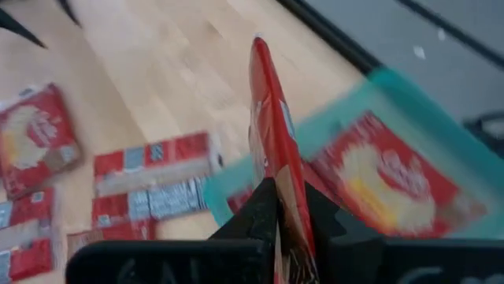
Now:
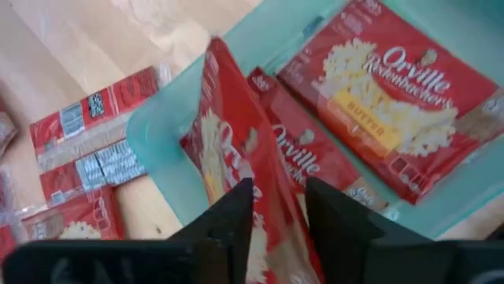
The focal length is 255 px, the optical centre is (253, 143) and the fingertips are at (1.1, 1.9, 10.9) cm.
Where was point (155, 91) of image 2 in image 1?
[206, 151]
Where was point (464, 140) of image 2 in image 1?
[440, 224]
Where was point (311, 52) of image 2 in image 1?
[334, 148]
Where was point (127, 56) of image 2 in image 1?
[186, 117]
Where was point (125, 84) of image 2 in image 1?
[184, 142]
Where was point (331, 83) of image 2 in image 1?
[348, 172]
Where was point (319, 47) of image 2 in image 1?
[340, 145]
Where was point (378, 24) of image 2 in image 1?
[380, 136]
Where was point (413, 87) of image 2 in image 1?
[404, 182]
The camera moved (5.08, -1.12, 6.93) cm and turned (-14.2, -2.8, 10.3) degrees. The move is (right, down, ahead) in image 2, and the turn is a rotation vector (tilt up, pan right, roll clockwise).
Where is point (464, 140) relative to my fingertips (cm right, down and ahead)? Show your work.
Match in image 1: (440, 224)
Lens distortion: small, but the shift is too small to rely on once the turn is undone
Depth ≈ 17.6 cm
Right of the camera = (x − centre x) × depth ÷ focal length = (464 − 253) × 17.6 ÷ 255 = 14.6 cm
Down from the camera = (y − centre y) × depth ÷ focal length = (140 − 143) × 17.6 ÷ 255 = -0.2 cm
Offset = (right, down, depth) − fingertips = (14.6, -0.2, 17.6) − (1.1, 1.9, 10.9) = (13.5, -2.1, 6.7) cm
If I closed now, would that point be between the fingertips? no
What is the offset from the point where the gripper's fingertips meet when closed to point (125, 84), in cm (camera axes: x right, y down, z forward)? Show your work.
Match in image 1: (184, 142)
Lens distortion: small
Without the rotation = (184, 142) rotated by (14.2, 2.8, -10.3) degrees = (191, 90)
Disparity in x = 191 − 125 = 66 px
Pixels from centre = 191 − 253 = -62 px
Depth = (focal length × move right − pixels from centre × move ahead) ÷ disparity = (255 × 5.08 − (-62) × 6.93) ÷ 66 = (1295.4 − (-429.66)) ÷ 66 = 1725.06 ÷ 66 = 26.1 cm
Right of the camera ≈ -13.2 cm
Down from the camera ≈ -6.0 cm
Offset = (right, down, depth) − fingertips = (-13.2, -6.0, 26.1) − (1.1, 1.9, 10.9) = (-14.3, -7.9, 15.2) cm
If I closed now, would that point be between the fingertips? no
